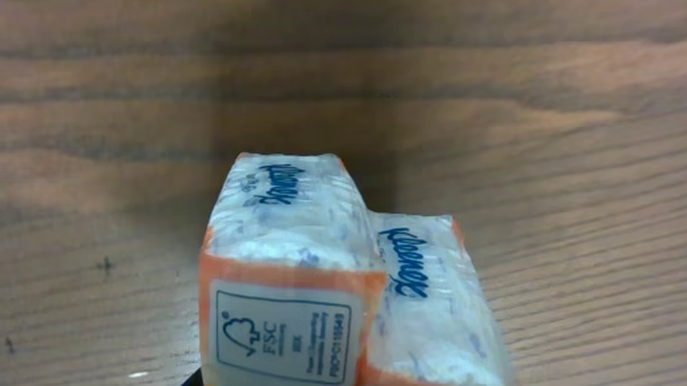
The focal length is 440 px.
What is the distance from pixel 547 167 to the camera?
0.133 metres

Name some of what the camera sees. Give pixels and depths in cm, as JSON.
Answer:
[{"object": "orange-and-white plastic-wrapped Kleenex tissue twin-pack", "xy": [350, 317], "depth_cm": 5.7}]

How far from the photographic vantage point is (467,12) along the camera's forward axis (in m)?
0.126

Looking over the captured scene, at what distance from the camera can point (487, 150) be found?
13.1 centimetres

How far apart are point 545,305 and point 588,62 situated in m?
0.076

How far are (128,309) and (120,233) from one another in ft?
0.076

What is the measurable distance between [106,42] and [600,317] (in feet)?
0.565

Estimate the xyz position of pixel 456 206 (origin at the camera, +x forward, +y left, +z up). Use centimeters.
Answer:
(13.2, -3.4, -0.4)

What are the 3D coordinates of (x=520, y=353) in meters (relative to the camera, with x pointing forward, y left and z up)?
(0.141, -0.058, -0.052)

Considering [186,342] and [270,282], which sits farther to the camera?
[186,342]

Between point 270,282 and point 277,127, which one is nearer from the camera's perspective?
point 270,282

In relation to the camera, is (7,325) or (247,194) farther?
(7,325)

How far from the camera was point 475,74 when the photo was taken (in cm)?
12.8

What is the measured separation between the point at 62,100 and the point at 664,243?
18.8 cm

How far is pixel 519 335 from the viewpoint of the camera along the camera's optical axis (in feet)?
0.458

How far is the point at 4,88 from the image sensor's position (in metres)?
0.118

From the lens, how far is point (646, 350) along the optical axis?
0.144m

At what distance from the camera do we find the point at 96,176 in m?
0.122
